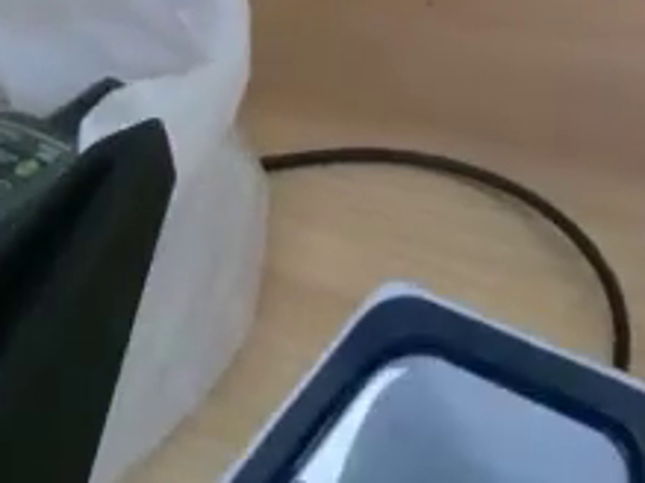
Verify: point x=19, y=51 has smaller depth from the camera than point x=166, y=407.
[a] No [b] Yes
a
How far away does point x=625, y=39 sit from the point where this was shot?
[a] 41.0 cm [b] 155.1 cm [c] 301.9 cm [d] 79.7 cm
a
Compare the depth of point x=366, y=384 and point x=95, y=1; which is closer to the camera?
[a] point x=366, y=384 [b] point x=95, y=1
a
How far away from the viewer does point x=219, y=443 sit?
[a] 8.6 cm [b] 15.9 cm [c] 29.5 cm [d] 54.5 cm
c
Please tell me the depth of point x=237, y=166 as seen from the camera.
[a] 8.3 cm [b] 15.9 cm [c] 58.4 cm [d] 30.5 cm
d
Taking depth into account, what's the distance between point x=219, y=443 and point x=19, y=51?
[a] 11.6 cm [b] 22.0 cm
b
